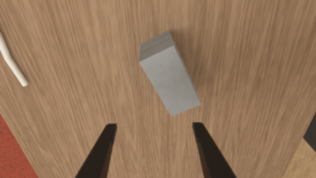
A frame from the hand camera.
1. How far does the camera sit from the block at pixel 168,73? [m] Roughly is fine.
Maybe 0.19 m.
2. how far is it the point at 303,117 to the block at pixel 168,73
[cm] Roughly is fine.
Roughly 24 cm in a straight line.
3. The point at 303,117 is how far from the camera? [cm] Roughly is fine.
29 cm.
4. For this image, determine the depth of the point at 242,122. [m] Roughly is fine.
Roughly 0.29 m from the viewpoint.
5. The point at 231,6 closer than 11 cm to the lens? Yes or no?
No
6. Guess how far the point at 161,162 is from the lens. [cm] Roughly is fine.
Maybe 34 cm.
